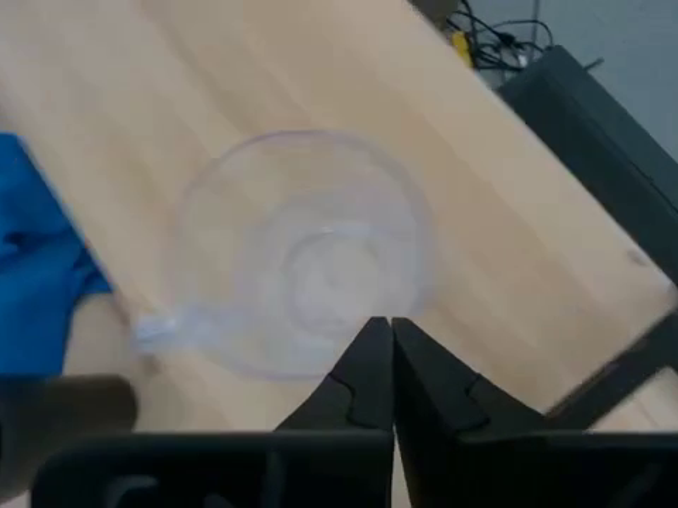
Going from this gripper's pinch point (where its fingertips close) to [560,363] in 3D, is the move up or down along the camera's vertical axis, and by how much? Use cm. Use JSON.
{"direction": "down", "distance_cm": 2.7}

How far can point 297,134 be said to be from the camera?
0.231 metres

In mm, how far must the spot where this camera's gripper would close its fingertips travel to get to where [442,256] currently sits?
107

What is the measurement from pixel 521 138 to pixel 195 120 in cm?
16.3

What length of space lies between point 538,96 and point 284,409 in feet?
2.321

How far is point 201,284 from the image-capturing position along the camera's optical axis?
0.222m

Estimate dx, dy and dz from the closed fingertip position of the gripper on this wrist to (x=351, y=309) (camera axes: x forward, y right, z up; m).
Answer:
(0.102, -0.009, -0.006)

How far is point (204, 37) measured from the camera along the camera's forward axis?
0.822ft

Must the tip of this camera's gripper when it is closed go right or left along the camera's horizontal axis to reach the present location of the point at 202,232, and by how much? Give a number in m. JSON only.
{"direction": "left", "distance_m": 0.081}

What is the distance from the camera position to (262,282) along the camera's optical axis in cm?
21.8

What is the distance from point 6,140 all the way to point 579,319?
0.452 m

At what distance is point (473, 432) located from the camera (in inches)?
2.29

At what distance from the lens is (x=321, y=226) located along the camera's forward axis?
0.721 feet

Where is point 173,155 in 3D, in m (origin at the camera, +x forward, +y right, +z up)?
(0.238, -0.085, 0.050)

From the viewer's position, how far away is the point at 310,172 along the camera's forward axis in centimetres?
22.6

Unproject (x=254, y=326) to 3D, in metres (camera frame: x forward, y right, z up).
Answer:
(0.215, -0.039, -0.034)

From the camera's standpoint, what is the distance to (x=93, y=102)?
0.251m

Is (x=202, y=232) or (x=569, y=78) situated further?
(x=569, y=78)

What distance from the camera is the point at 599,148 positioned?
0.696m

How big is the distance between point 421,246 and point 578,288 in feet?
0.231

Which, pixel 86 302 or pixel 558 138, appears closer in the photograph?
pixel 86 302

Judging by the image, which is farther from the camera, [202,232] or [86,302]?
[86,302]

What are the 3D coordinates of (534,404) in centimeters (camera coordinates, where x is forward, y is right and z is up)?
(18.8, 8.2, -6.3)

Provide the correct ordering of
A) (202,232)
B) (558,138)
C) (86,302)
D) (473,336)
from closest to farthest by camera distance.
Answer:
(473,336) < (202,232) < (86,302) < (558,138)

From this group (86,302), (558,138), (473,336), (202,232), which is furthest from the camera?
(558,138)

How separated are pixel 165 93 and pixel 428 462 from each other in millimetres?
235

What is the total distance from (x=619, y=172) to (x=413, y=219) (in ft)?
2.044
